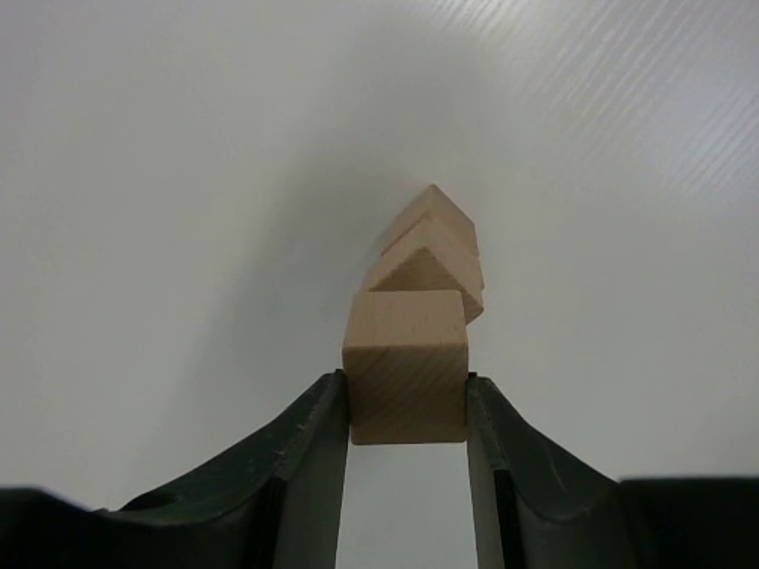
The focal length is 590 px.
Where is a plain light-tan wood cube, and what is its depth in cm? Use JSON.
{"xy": [405, 340], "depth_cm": 14.5}
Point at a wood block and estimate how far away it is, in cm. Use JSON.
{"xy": [425, 259], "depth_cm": 18.1}
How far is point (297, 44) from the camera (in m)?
0.263
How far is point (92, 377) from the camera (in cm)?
33.7
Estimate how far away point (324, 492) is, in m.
0.113
